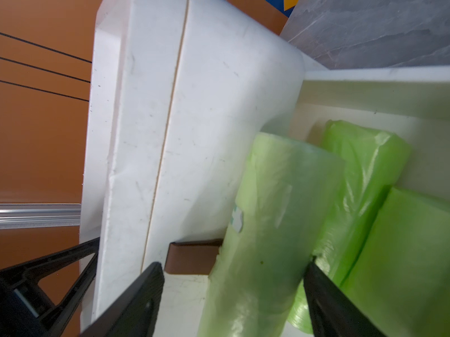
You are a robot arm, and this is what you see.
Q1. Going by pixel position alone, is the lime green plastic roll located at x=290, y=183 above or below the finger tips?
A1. above

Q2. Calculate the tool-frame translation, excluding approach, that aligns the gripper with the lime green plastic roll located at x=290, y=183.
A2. right: 1.0 inches, up: 1.8 inches

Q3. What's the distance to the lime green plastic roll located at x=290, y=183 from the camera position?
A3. 3.2 inches

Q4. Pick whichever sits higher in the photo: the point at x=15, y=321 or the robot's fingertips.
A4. the robot's fingertips

